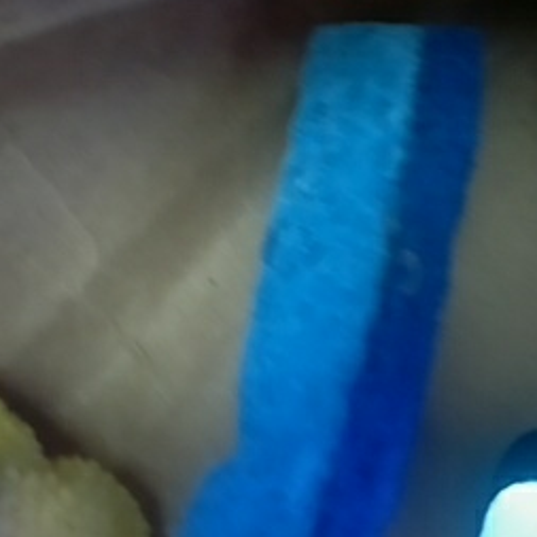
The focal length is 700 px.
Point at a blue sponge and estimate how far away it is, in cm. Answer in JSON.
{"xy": [287, 523], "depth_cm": 6.9}
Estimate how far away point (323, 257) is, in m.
0.076
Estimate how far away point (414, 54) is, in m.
0.079
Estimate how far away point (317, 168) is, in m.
0.080
